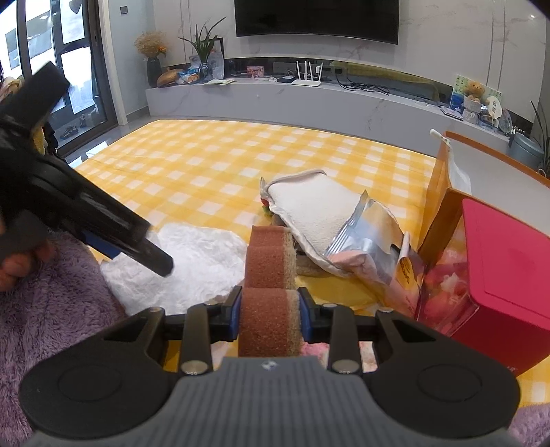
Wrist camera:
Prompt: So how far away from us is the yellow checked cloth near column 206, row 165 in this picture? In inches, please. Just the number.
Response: 17.8

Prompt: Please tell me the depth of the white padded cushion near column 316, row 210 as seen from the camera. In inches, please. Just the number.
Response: 9.8

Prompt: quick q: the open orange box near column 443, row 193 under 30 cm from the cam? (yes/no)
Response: Yes.

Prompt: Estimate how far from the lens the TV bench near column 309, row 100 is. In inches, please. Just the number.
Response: 61.5

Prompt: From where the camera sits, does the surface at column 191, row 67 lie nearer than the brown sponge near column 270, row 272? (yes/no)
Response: No.

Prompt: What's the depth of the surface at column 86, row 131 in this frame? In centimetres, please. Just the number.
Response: 198.8

